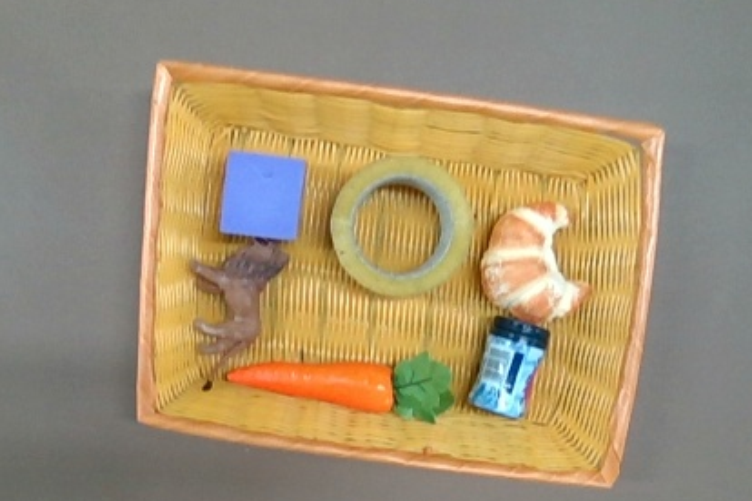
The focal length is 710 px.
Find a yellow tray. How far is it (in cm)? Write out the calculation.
Location: (513, 153)
Opposite edges: (144, 243), (647, 308)
Apparent size = √((647 - 144)² + (308 - 243)²) = 507 px
True size ≈ 39.1 cm
Distance = focal length × true size / apparent size = 710 × 39.1 / 507 = 54.8 cm
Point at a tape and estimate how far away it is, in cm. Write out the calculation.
Location: (420, 175)
Opposite edges: (352, 275), (451, 177)
Apparent size = √((451 - 352)² + (275 - 177)²) = 139 px
True size ≈ 11.1 cm
Distance = focal length × true size / apparent size = 710 × 11.1 / 139 = 56.7 cm
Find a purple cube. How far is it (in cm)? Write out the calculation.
Location: (264, 187)
Opposite edges: (257, 236), (267, 154)
Apparent size = √((267 - 257)² + (236 - 154)²) = 83 px
True size ≈ 6.1 cm
Distance = focal length × true size / apparent size = 710 × 6.1 / 83 = 52.2 cm
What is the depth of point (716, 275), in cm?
59.7
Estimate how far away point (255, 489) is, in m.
0.614
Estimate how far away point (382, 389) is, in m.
0.577
